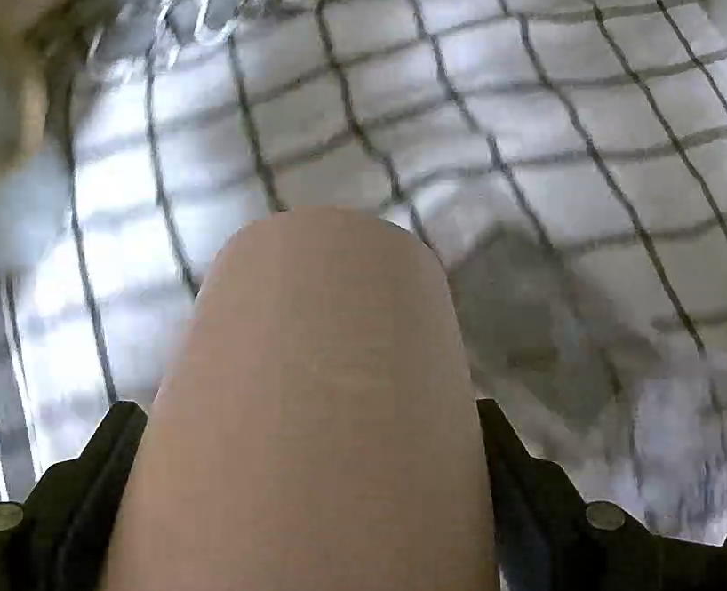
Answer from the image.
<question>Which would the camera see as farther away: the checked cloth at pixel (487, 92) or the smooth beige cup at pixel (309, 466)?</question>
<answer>The checked cloth</answer>
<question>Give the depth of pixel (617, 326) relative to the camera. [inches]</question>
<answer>10.2 inches</answer>
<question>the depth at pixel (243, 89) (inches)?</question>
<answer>12.3 inches</answer>
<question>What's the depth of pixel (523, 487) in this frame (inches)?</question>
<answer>3.5 inches</answer>
